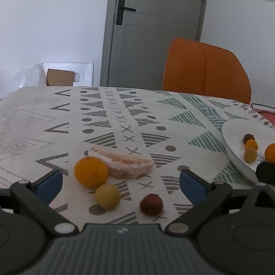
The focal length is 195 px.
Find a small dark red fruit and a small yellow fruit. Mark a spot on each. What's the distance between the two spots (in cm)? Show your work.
Small dark red fruit: at (151, 204), depth ≈ 18.1 cm
Small yellow fruit: at (107, 196), depth ≈ 18.4 cm
Gap across the image ≈ 4.5 cm
Depth gap = 18.4 - 18.1 = 0.3 cm
Distance = √(gap across the image² + depth gap²) = √(4.5² + 0.3²) = 4.5 cm
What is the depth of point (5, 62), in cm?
144.2
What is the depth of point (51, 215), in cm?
6.5
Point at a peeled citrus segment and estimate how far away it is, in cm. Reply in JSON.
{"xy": [124, 165], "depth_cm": 22.8}
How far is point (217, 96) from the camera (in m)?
0.808
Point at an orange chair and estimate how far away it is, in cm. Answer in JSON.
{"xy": [205, 71], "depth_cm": 79.1}
